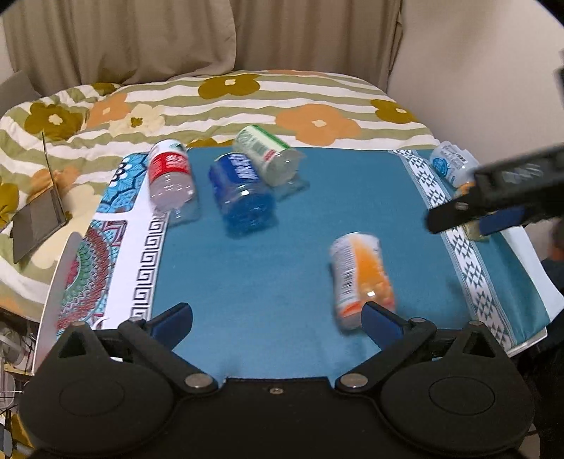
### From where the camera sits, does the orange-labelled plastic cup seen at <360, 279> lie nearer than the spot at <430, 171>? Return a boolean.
true

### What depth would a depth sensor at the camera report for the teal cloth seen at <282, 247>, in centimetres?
31.6 cm, roughly.

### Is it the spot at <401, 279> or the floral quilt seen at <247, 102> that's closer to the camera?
The spot at <401, 279>, it seems.

